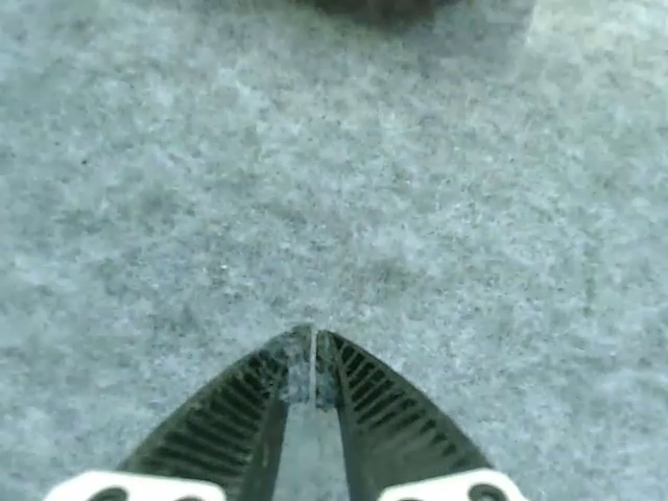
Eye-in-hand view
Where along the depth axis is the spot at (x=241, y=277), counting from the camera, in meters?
0.137 m.

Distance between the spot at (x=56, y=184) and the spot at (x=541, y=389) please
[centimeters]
15.3 cm.

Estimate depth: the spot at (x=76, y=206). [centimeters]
13.7 cm.

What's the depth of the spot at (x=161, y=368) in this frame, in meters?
0.132 m.

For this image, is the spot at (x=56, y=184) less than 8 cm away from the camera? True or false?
False.

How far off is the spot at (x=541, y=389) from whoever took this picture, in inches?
5.4 in.

